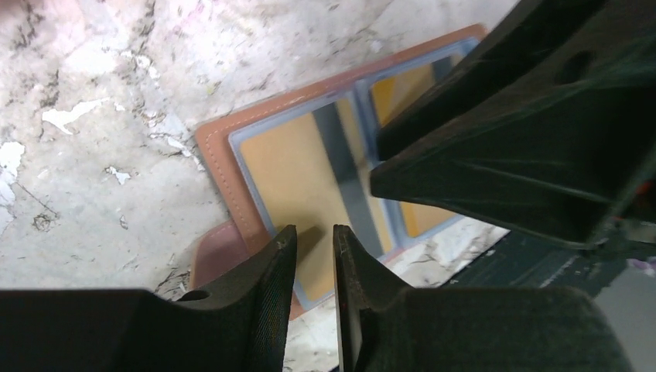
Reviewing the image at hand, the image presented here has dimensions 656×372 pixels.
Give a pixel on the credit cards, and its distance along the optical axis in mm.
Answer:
(302, 167), 151 mm

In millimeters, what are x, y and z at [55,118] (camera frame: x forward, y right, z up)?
(116, -97, 25)

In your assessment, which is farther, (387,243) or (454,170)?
(387,243)

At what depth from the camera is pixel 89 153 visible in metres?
0.123

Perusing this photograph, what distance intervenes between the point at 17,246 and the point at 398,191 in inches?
5.60

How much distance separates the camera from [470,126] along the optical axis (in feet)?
0.349

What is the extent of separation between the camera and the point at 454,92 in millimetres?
132

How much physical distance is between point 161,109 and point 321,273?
0.104 meters

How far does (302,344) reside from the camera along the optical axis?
0.182m

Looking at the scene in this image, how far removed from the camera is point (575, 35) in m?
0.087

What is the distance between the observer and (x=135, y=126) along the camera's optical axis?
0.127 metres

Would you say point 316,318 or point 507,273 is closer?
point 316,318

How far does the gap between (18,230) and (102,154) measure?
38 millimetres

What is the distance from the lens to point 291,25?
143 mm

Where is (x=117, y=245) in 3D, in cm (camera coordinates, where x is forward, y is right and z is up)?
(13.3, -8.6, -2.2)

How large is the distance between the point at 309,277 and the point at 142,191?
0.085 meters

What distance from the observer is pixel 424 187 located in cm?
13.2

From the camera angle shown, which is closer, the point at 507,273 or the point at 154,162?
the point at 154,162
